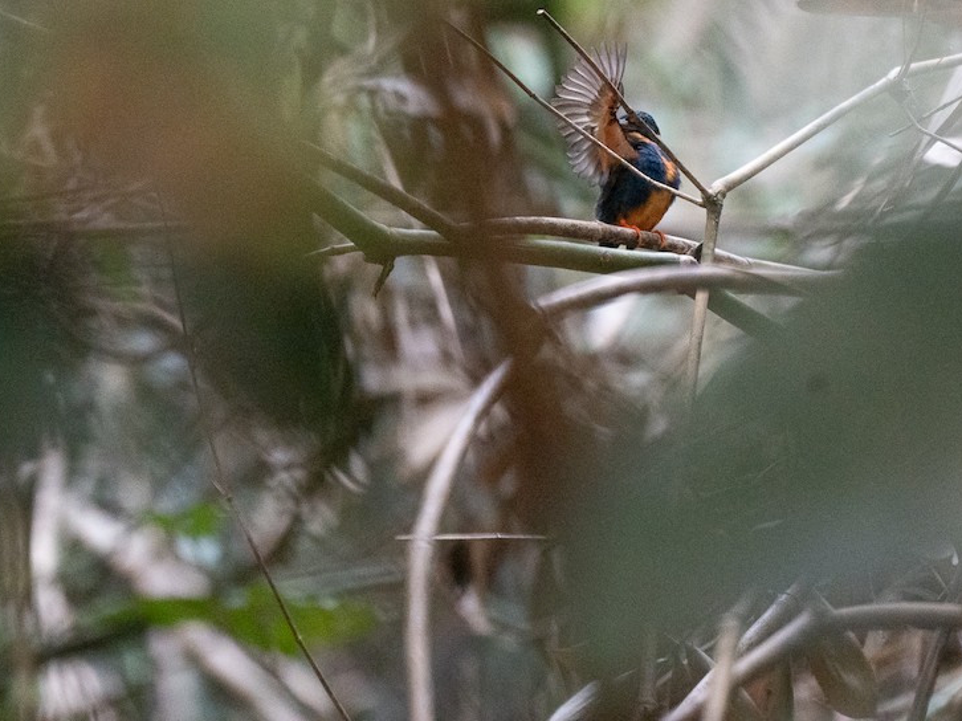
How wide is the broad green leaf located at (304, 615), for grasping purposes? Measure in centimetres. A rough figure will do. Tell me briefly.
3 centimetres or so.
Report the point-to-point distance between the thin twig located at (847, 109) and the broad green leaf located at (304, 615). Measure in centimetres. A rough figure will do. Tell me briefly.
Somewhere around 52 centimetres.
Who's farther from the camera here, the broad green leaf located at (304, 615) or the thin twig located at (847, 109)? Tell me briefly.
The broad green leaf.
